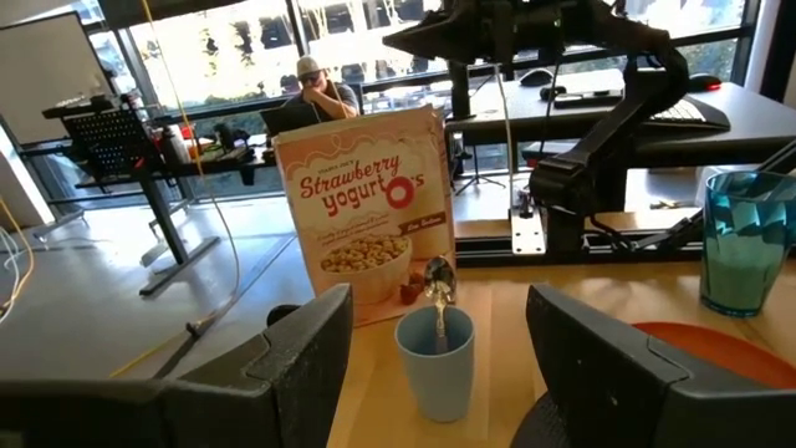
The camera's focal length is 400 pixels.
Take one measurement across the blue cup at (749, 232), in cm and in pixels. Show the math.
Actual size ≈ 16.9 cm
Endpoints: (745, 317), (752, 172)
Apparent size = √((752 - 745)² + (317 - 172)²) = 145 px
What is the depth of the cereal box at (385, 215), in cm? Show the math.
Actual size ≈ 20.1 cm
Endpoints: (298, 233), (450, 202)
Apparent size = √((450 - 298)² + (233 - 202)²) = 155 px
Depth = focal length · actual size / apparent size = 400 · 20.1 / 155 = 51.9 cm
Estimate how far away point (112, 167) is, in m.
2.060
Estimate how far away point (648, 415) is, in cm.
6.1
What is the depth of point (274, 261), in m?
2.654
